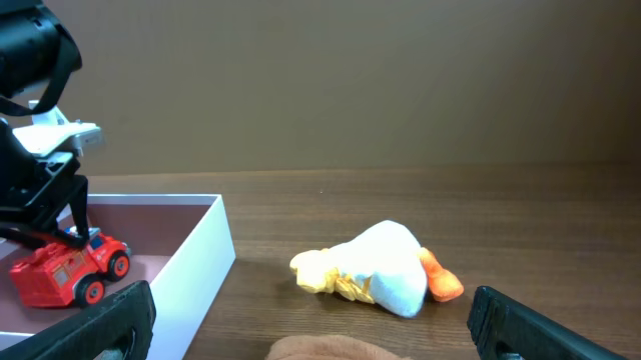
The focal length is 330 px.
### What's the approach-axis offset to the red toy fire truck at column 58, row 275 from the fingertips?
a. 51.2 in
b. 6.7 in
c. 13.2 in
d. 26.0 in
b

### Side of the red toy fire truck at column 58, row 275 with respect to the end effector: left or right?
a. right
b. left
b

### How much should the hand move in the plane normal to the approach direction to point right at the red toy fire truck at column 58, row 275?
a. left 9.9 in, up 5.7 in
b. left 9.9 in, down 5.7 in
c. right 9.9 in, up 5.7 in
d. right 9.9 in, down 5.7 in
b

